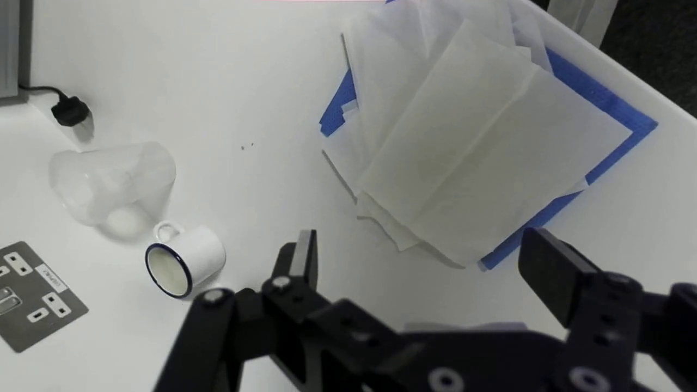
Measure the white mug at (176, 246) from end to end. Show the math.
Real size ≈ 11.5 cm
Endpoints: (158, 224), (203, 280)
Size in the image = sqrt((203 - 158)^2 + (280 - 224)^2) = 72 px
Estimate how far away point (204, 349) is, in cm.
8.7
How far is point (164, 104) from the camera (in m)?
0.54
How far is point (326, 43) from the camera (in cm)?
39.7
